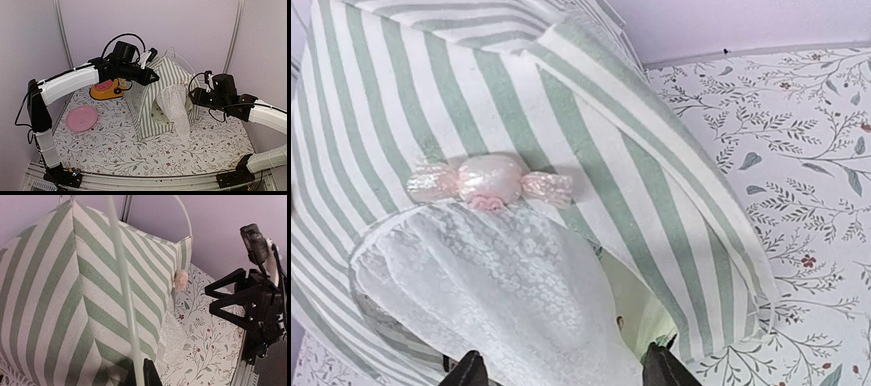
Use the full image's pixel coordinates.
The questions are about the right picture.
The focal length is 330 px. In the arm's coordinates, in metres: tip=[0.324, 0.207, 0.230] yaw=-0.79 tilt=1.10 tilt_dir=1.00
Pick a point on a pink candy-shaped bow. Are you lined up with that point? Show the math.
Pink candy-shaped bow: pixel (488, 179)
Where the gripper would land if lowered vertically: (666, 381)
Offset right in the picture ~ -0.009 m
Offset up in the picture ~ 0.051 m
Picture right, in the arm's axes = (cos(yaw), sin(yaw)) = (cos(-0.79), sin(-0.79)) = (0.704, -0.710)
Picture up, in the arm's axes = (-sin(yaw), cos(yaw)) = (0.710, 0.704)
Move = offset right * picture right + offset up * picture up = -0.009 * (0.704, -0.710) + 0.051 * (0.710, 0.704) = (0.030, 0.042) m
New position = tip + move = (0.324, 0.207) + (0.030, 0.042) = (0.354, 0.249) m
Distance to move = sqrt(0.030**2 + 0.042**2) = 0.052 m
Lined up (within 0.02 m)? 0.052 >= 0.02, so no
